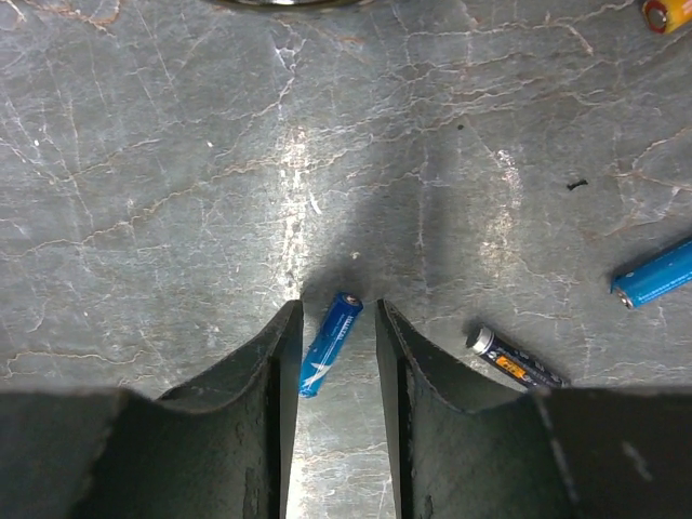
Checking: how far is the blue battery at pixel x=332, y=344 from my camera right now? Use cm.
15.3 centimeters
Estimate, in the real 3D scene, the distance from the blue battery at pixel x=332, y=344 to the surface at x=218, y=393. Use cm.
8.0 centimeters
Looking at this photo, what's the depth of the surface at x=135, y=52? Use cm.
14.0 centimeters
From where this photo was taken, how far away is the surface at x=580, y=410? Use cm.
3.3 centimeters
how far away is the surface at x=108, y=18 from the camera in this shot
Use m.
0.138 meters
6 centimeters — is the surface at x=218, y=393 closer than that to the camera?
No
